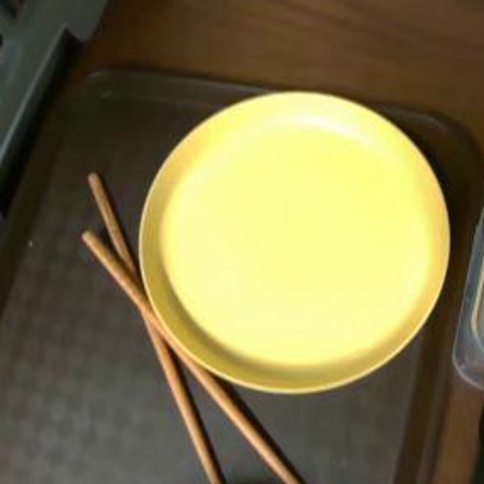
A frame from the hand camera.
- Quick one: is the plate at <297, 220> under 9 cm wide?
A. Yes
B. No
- B.
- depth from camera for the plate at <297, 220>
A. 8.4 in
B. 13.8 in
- B.
